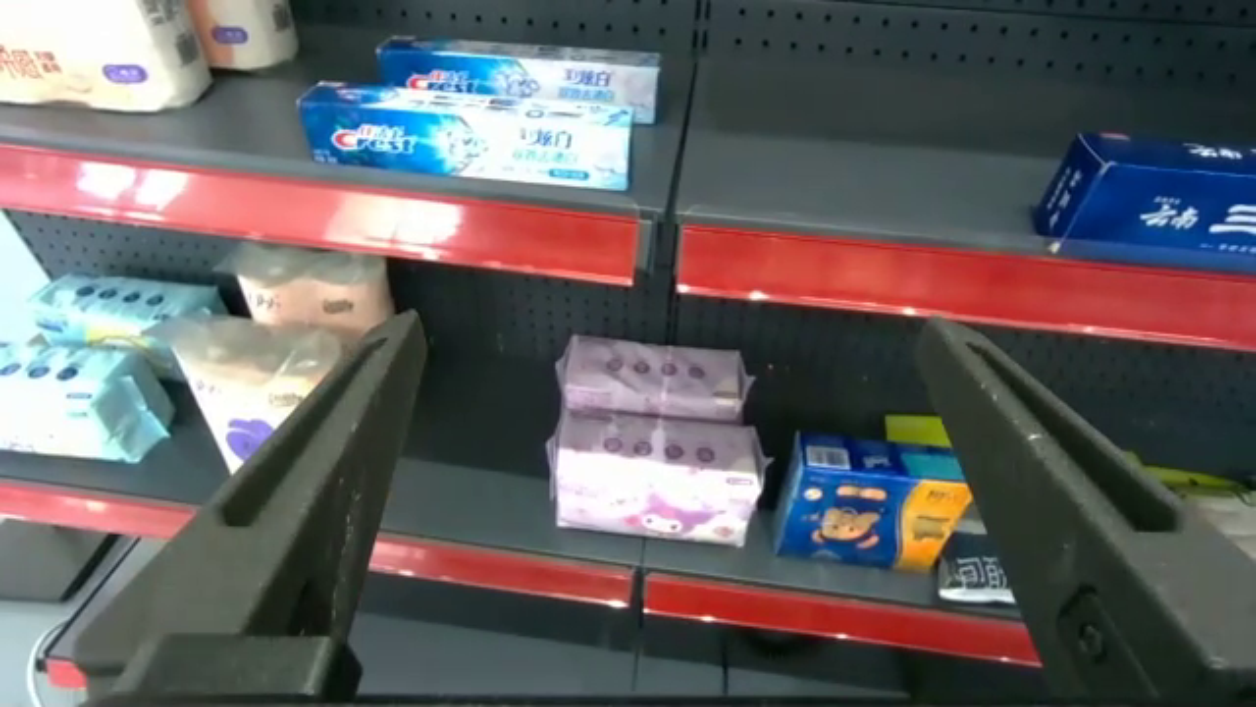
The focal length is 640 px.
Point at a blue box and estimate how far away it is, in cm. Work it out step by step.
Location: (1149, 199)
Opposite edges: (1143, 261), (1154, 142)
Span in pixels = sqrt((1154 - 1143)^2 + (261 - 142)^2) = 120 px
Real span ≈ 6.3 cm
Distance = focal length * real span / span in pixels = 640 * 6.3 / 120 = 33.6 cm
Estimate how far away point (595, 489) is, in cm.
62.9
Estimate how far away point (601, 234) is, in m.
0.373
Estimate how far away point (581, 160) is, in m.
0.378
